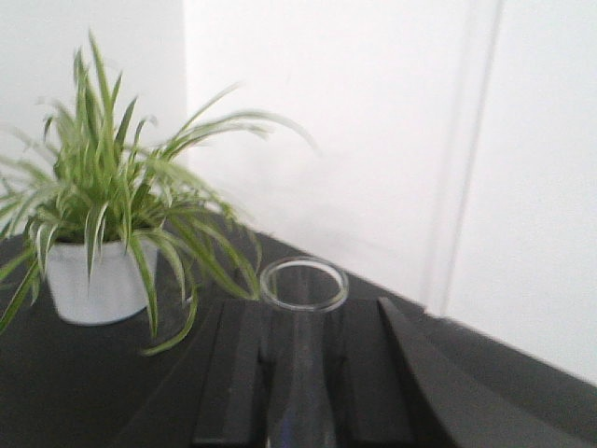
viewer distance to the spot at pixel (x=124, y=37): 0.989 metres.
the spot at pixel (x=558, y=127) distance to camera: 0.578 metres.
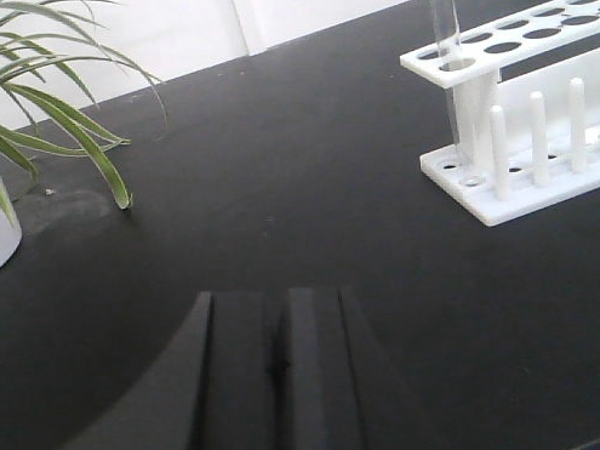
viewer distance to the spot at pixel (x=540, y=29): 0.405 metres.
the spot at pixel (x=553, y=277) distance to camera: 0.343 metres.
